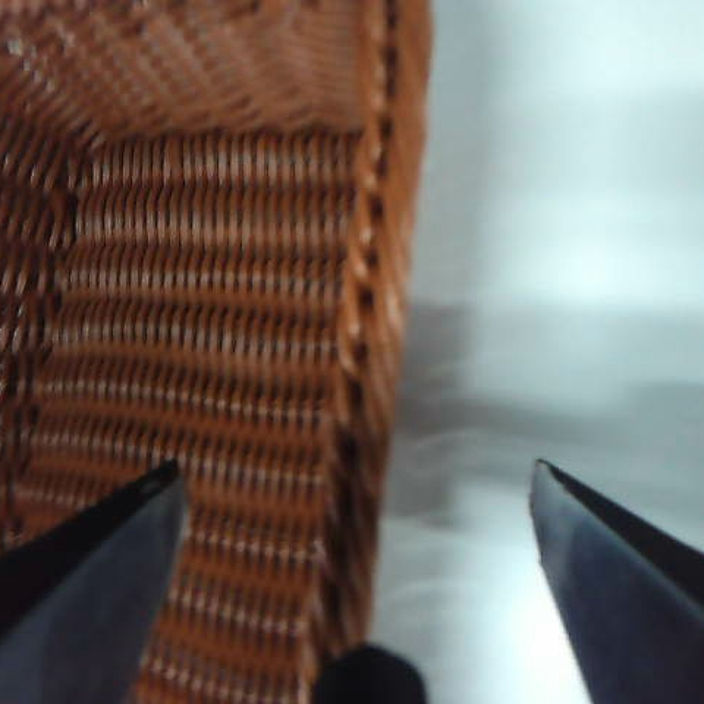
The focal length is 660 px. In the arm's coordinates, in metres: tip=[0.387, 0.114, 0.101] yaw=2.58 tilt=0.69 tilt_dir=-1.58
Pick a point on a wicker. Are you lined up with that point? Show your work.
Wicker: pixel (147, 201)
Spot straight below the gripper: (458, 481)
Error right in the image ~ -0.110 m
Error up in the image ~ 0.101 m
Image right, in the arm's axes = (cos(yaw), sin(yaw)) = (cos(2.58), sin(2.58)) = (-0.846, 0.533)
Image up, in the arm's axes = (-sin(yaw), cos(yaw)) = (-0.533, -0.846)
Move = error right * image right + error up * image up = -0.110 * (-0.846, 0.533) + 0.101 * (-0.533, -0.846) = (0.039, -0.144) m
Goal = tip + move = (0.387, 0.114) + (0.039, -0.144) = (0.426, -0.030) m
Length of the move = sqrt(0.039**2 + (-0.144)**2) = 0.149 m
Lined up (within 0.02 m)? 0.149 >= 0.02, so no
